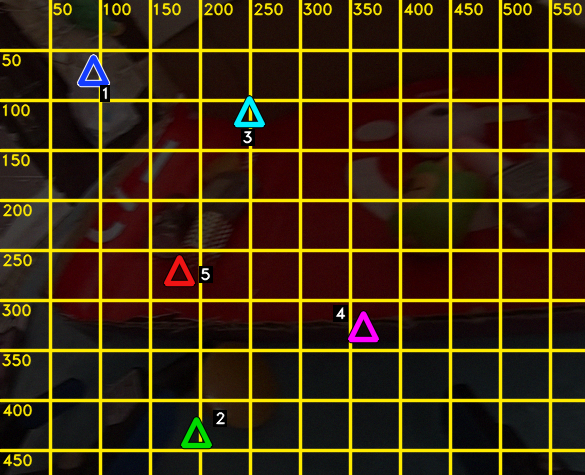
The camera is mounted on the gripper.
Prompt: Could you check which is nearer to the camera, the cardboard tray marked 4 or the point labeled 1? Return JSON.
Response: {"result": "cardboard tray marked 4"}

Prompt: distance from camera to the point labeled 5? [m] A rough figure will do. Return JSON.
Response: {"result_m": 0.24}

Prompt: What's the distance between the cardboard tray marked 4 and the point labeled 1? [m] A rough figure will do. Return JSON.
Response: {"result_m": 1.27}

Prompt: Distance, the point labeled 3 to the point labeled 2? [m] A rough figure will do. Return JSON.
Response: {"result_m": 0.31}

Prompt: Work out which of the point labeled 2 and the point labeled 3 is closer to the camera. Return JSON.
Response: {"result": "point labeled 2"}

